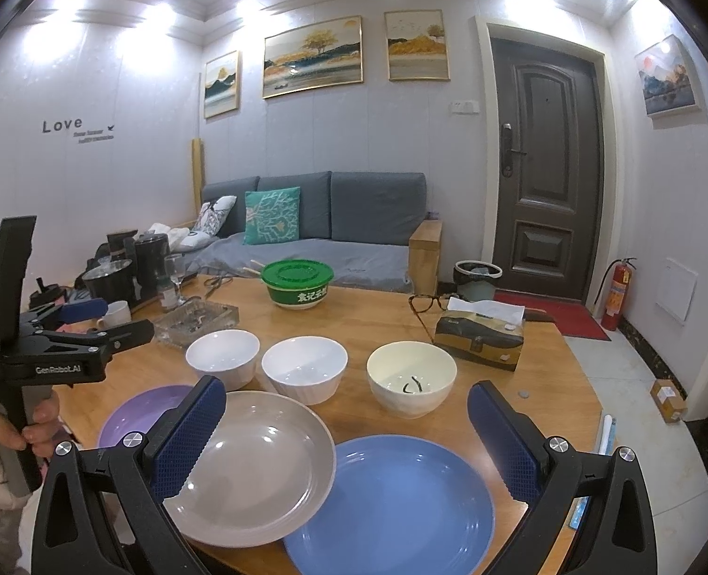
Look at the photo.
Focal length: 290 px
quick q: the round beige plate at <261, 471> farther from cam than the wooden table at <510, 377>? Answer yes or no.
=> no
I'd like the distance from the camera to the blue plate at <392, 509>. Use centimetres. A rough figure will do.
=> Roughly 22cm from the viewpoint.
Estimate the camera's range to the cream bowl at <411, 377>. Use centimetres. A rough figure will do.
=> About 42cm.
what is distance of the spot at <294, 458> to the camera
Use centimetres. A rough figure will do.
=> Approximately 26cm.
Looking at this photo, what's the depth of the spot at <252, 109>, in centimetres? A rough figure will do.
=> The camera is 186cm from the spot at <252, 109>.
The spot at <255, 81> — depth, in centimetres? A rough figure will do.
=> 176cm, roughly.
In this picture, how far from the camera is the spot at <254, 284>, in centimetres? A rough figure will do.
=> Roughly 83cm.
